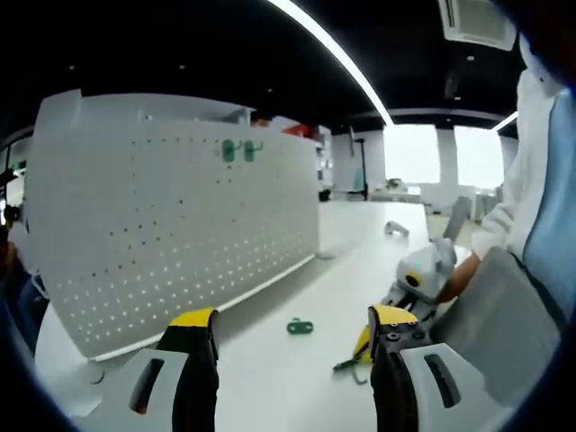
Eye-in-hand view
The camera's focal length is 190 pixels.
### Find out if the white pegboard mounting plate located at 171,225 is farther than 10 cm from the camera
Yep.

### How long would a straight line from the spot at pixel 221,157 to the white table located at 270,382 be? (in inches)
14.8 in.

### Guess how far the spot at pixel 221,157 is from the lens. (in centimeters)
32.9 cm.

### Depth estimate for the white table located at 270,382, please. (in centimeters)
18.5 cm.

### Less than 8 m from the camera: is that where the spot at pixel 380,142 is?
Yep.

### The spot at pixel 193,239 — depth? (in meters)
0.301 m.

